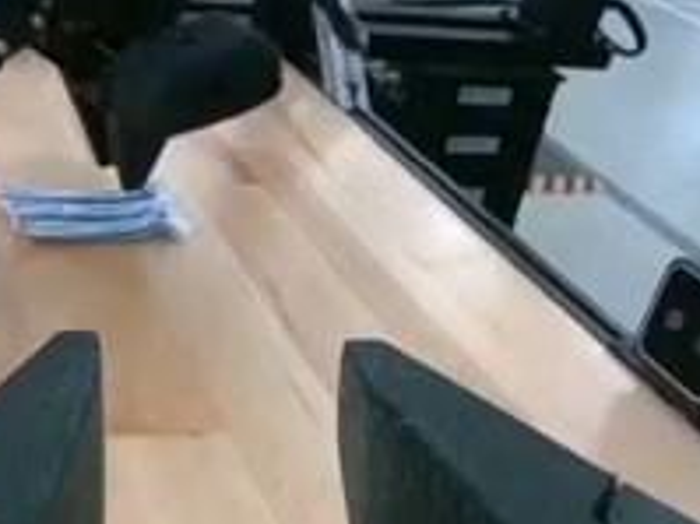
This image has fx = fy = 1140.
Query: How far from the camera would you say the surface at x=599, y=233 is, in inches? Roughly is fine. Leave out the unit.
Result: 92
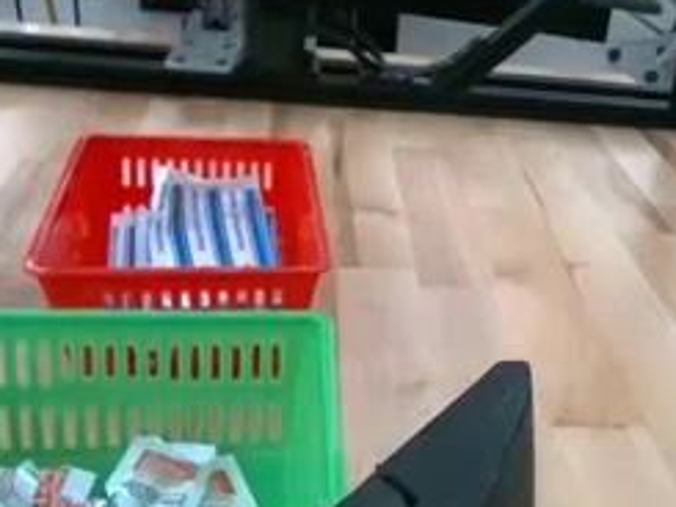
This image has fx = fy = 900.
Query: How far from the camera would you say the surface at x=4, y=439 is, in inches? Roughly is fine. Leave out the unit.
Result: 13
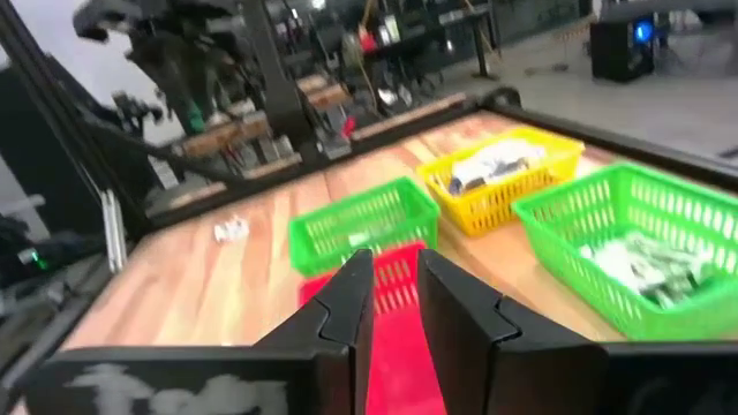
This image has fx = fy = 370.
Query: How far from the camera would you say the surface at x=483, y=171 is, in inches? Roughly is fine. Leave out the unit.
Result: 16
